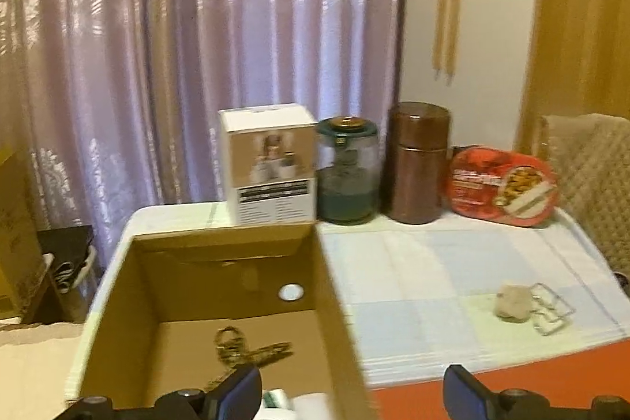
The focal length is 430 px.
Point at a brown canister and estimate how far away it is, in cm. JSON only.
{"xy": [417, 128], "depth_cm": 65.5}
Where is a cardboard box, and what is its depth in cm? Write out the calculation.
Pixel: (267, 144)
Endpoints: (223, 167), (315, 161)
Apparent span = √((315 - 223)² + (167 - 161)²) = 92 px
Real span ≈ 13.9 cm
Distance = focal length · real span / apparent span = 430 · 13.9 / 92 = 65.0 cm
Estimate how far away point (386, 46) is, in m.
1.397
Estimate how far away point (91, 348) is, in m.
0.293
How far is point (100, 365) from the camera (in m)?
0.304
